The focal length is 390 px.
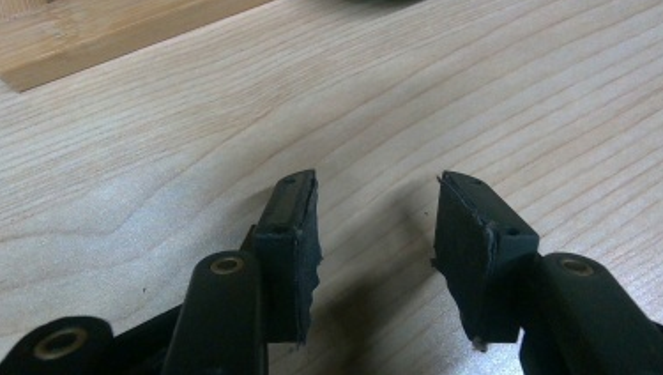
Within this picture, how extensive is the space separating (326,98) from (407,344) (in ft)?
0.262

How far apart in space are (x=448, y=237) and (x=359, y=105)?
0.059 metres

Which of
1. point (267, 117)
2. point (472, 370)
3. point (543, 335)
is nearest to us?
point (543, 335)

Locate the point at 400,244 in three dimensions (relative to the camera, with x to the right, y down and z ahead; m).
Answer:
(0.020, 0.017, 0.112)

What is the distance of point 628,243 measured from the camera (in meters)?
0.113

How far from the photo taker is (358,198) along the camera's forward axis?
117 millimetres

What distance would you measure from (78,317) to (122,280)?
0.051 meters

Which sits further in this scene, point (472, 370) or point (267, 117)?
point (267, 117)

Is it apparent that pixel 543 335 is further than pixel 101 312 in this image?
No

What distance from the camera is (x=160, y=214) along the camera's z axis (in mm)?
115

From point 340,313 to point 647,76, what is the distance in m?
0.136

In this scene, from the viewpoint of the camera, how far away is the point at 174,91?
0.129 metres

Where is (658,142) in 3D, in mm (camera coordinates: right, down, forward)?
(110, -15, 124)

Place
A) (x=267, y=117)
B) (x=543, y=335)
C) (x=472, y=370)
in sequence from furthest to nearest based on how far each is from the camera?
(x=267, y=117) > (x=472, y=370) > (x=543, y=335)

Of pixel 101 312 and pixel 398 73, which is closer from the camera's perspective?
pixel 101 312

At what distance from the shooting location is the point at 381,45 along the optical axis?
13.6 cm

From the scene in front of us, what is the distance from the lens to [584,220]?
0.115 meters

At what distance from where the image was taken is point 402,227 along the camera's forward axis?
11.4 cm

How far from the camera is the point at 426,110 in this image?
12.7cm

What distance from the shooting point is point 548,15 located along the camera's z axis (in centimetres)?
14.2

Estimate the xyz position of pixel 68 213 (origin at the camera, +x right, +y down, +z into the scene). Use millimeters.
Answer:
(-77, 8, 114)

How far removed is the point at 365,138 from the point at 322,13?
53mm

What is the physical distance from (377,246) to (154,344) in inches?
2.53
